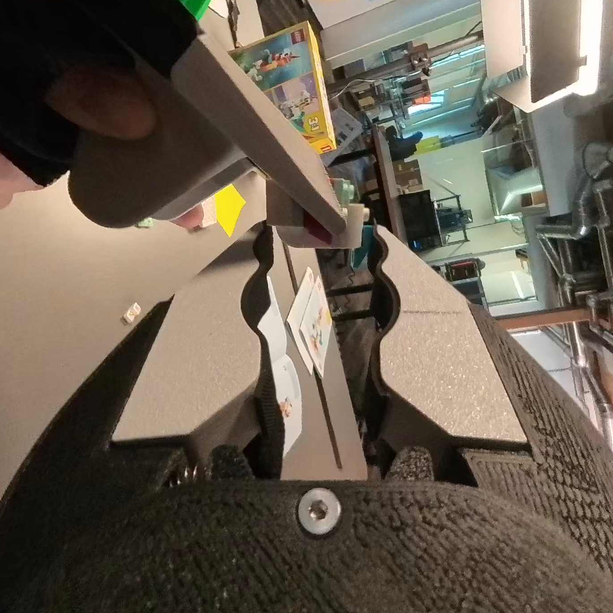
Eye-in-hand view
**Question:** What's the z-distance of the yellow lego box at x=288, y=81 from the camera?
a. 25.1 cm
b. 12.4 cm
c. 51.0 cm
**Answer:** c.

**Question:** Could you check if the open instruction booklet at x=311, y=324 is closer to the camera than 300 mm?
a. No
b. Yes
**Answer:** a.

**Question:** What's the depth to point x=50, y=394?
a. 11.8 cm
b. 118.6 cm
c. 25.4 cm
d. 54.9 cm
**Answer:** c.

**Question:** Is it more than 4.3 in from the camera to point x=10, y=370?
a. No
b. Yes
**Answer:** b.

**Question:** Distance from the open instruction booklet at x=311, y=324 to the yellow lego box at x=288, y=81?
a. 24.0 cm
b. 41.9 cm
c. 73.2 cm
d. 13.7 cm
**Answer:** b.

